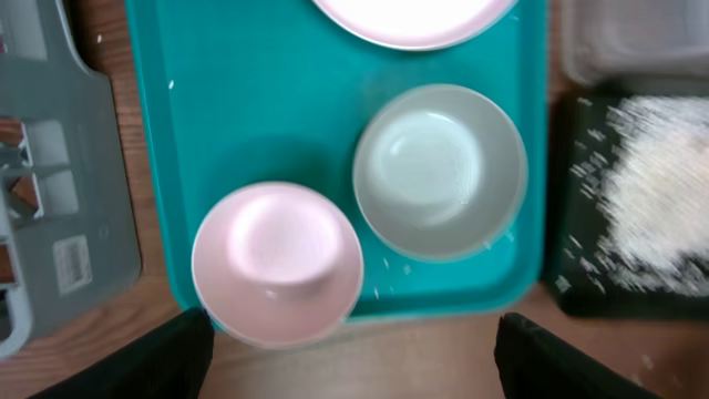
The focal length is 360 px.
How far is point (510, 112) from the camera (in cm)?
29.0
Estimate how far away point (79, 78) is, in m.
0.244
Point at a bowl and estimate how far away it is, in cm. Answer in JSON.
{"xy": [439, 175], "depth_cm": 28.6}
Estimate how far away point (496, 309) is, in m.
0.320
